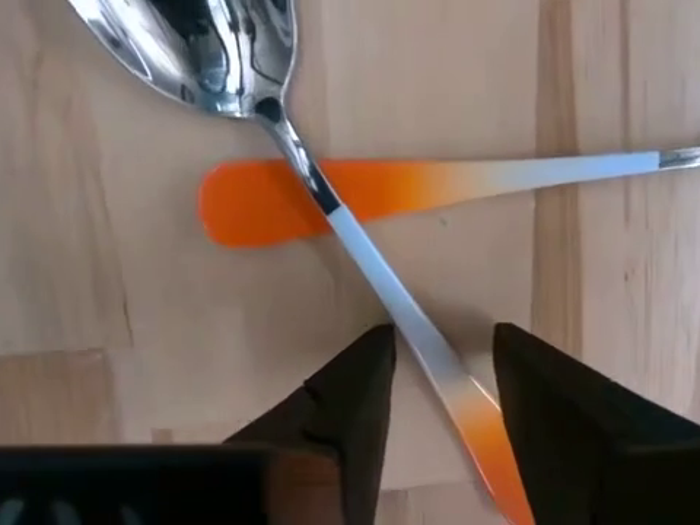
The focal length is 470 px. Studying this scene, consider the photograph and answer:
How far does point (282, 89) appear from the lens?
92 millimetres

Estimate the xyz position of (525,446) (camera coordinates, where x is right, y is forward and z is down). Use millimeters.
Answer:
(32, 82, 33)

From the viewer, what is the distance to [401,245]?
0.327ft

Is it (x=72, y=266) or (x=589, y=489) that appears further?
(x=72, y=266)

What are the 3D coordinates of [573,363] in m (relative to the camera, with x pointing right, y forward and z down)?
(0.039, 0.078, 0.018)

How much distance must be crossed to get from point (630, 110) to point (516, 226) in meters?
0.033

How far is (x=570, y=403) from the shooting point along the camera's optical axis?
6.5 cm

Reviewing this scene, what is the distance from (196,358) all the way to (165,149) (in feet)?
0.145

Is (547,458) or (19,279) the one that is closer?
(547,458)

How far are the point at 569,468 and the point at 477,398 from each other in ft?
0.134

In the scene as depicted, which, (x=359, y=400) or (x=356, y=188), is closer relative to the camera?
(x=359, y=400)

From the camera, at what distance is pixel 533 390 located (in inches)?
3.04

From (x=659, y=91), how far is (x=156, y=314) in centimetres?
11.5

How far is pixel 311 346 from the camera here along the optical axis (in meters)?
0.105

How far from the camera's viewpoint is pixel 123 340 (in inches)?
4.16

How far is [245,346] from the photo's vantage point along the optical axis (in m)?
0.106

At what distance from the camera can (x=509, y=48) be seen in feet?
0.294
